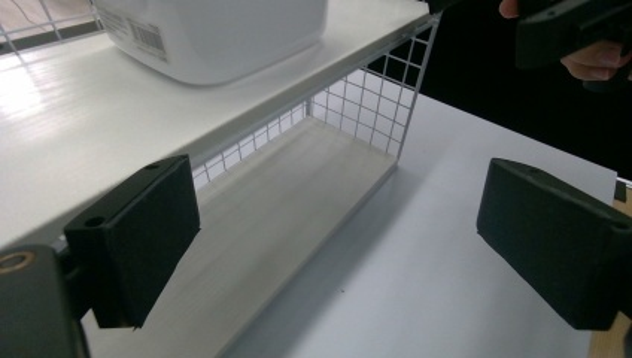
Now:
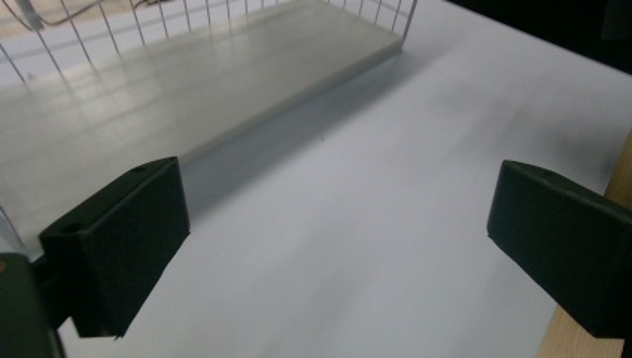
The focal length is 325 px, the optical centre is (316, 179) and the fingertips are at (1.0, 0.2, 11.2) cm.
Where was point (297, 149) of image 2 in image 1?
[322, 307]
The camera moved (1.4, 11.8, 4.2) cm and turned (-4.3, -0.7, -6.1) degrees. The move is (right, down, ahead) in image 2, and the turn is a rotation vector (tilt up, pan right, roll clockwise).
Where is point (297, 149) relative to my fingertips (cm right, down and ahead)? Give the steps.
Match in image 1: (322, 307)
Lens distortion: small
Without the rotation = (322, 307) rotated by (4.3, 0.7, 6.1) degrees = (314, 280)
Shift in y = 280 - 149 = 131 px
Pixels from centre = 280 - 179 = 101 px
Depth = (focal length * move down - pixels from centre * move ahead) / shift = (325 * 11.8 - 101 * 4.2) / 131 = (3835 - 424.2) / 131 = 3410.8 / 131 = 26.0 cm
Right of the camera = (x - centre x) * depth / focal length = (297 - 316) * 26.0 / 325 = -1.5 cm
Down from the camera = (y - centre y) * depth / focal length = (149 - 179) * 26.0 / 325 = -2.4 cm
From the fingertips = (right, down, depth) - fingertips = (-1.5, -2.4, 26.0) - (1.0, 0.2, 11.2) = (-2.5, -2.6, 14.8) cm
Between the fingers? no
